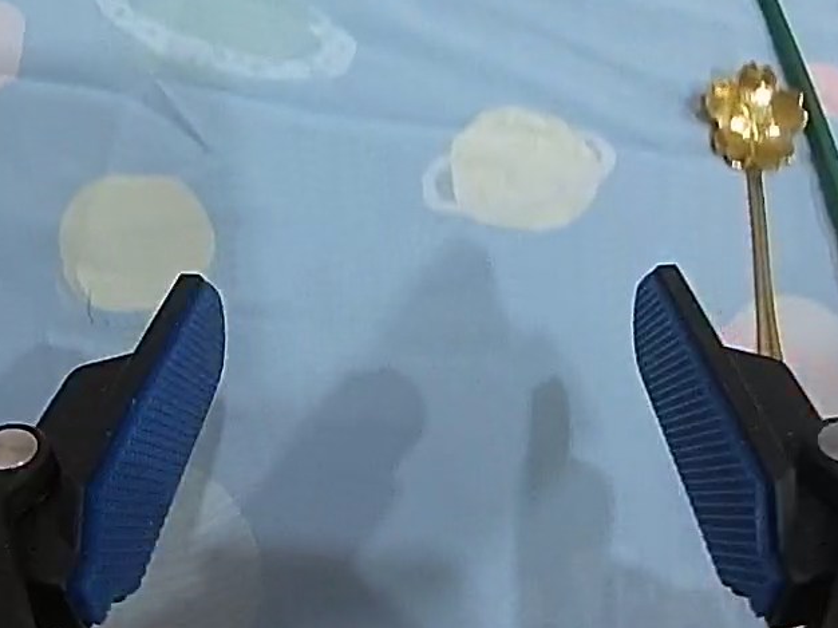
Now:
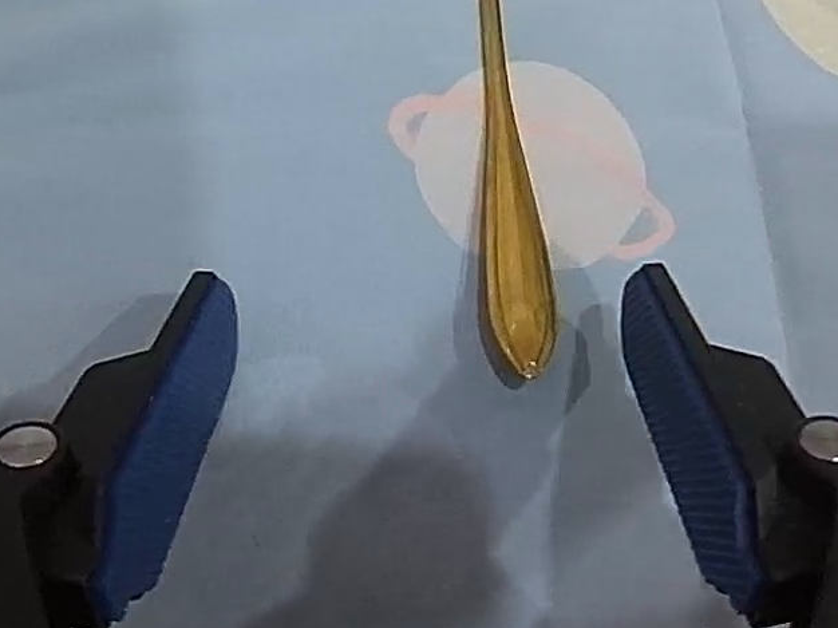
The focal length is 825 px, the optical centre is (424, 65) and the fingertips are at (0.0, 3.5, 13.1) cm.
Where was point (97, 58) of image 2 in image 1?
[435, 286]
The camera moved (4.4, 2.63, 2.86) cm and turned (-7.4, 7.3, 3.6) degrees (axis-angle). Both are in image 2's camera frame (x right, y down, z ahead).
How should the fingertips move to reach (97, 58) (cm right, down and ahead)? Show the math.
Same point in image 1: (435, 286)
Lens distortion: too large to triangulate
Depth ≈ 14.6 cm
Right of the camera ≈ -6.1 cm
Down from the camera ≈ -0.1 cm
From the fingertips = (right, down, depth) - fingertips = (-6.1, -0.1, 14.6) - (0.0, 3.5, 13.1) = (-6.1, -3.6, 1.5) cm
Would closing now pinch that exact spot? no
